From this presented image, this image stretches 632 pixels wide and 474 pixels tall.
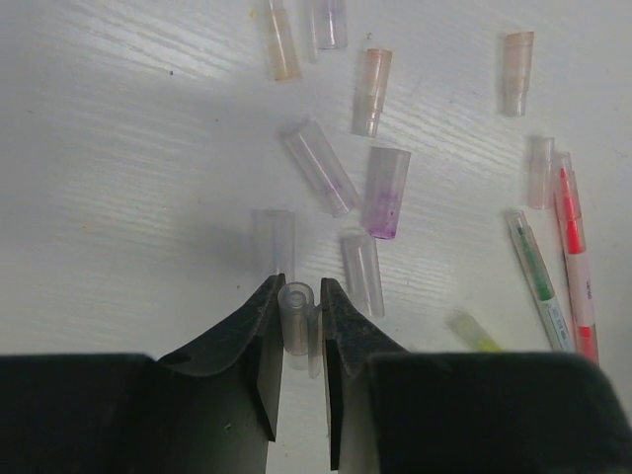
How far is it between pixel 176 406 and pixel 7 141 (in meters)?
0.146

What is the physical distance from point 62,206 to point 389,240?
137mm

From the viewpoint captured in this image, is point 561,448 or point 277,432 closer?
point 561,448

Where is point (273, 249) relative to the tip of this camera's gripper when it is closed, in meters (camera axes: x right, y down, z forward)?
(-0.014, -0.013, 0.022)

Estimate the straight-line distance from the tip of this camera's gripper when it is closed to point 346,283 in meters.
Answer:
0.039

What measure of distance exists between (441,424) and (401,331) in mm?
175

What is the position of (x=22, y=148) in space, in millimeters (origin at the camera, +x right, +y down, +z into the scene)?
(-109, -35, 141)

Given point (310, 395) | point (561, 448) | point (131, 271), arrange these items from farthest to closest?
1. point (310, 395)
2. point (131, 271)
3. point (561, 448)

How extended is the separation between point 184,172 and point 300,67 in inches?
2.42

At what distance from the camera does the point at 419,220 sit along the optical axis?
7.08 inches

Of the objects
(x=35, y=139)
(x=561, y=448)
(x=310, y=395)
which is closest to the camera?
(x=561, y=448)

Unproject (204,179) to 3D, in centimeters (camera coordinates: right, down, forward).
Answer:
(-4.6, -2.6, 15.6)

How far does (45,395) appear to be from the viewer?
0.104 ft

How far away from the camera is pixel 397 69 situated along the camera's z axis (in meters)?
0.156

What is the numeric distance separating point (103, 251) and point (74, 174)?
32 mm

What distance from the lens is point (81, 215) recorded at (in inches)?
5.99

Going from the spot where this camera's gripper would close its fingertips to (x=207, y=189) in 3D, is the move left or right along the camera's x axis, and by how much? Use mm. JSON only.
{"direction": "left", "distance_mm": 39}

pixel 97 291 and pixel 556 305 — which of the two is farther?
pixel 556 305

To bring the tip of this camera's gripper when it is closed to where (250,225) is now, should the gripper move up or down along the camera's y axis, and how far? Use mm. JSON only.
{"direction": "up", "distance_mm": 23}

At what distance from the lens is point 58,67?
0.442 feet

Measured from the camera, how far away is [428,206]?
0.178m

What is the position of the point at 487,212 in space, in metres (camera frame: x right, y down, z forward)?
(0.081, -0.014, 0.185)

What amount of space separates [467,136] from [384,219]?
0.052 meters

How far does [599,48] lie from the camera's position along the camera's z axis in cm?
16.8

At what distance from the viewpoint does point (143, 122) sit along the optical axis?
14.5 centimetres

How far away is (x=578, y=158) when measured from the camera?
0.604 ft
